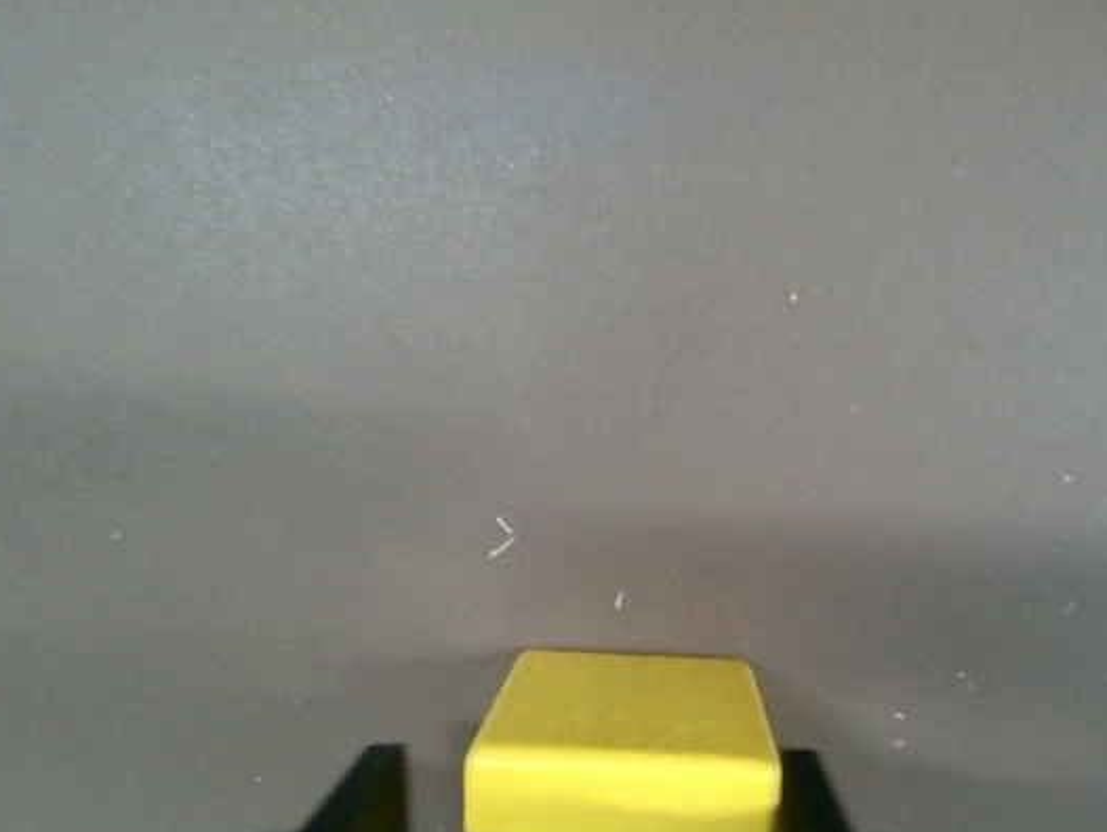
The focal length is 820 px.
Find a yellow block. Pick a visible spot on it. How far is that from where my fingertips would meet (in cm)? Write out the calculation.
Where the fingertips would meet: pixel (599, 784), depth ~ 16.4 cm
Yellow block: pixel (621, 774), depth ~ 12.9 cm
Ahead = object depth - fingertip depth = 12.9 - 16.4 = -3.5 cm
Right of the fingertips ~ 0.6 cm
Down from the fingertips ~ -1.4 cm
Total distance = sqrt(ahead**2 + right**2 + down**2) = sqrt((-3.5)**2 + 0.6**2 + (-1.4)**2) = 3.8 cm
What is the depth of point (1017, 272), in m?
0.161
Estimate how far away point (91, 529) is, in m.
0.177
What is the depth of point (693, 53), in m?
0.159
